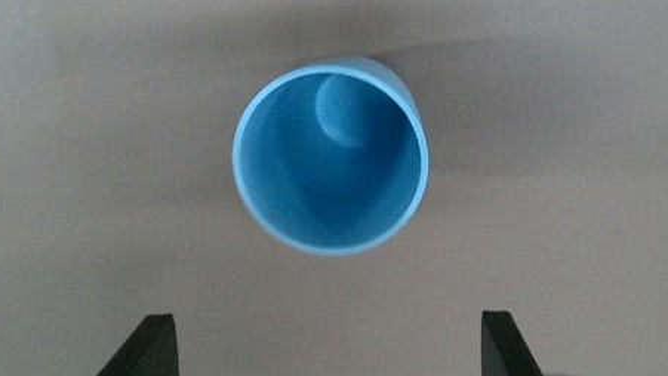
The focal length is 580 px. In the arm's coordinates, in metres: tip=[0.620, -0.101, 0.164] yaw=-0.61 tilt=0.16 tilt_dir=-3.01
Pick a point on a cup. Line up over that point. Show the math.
Cup: at (331, 147)
Going straight down, the gripper lands at: (358, 228)
Error right in the picture ≈ -0.028 m
Error up in the picture ≈ 0.006 m
Picture right, in the arm's axes = (cos(yaw), sin(yaw)) = (cos(-0.61), sin(-0.61)) = (0.820, -0.573)
Picture up, in the arm's axes = (-sin(yaw), cos(yaw)) = (0.573, 0.820)
Move = error right × picture right + error up × picture up = -0.028 × (0.820, -0.573) + 0.006 × (0.573, 0.820) = (-0.020, 0.021) m
New position = tip + move = (0.620, -0.101) + (-0.020, 0.021) = (0.600, -0.080) m
Distance to move = √((-0.020)² + 0.021²) = 0.029 m
Lined up before moving (within 0.02 m)? 0.029 ≥ 0.02, so no
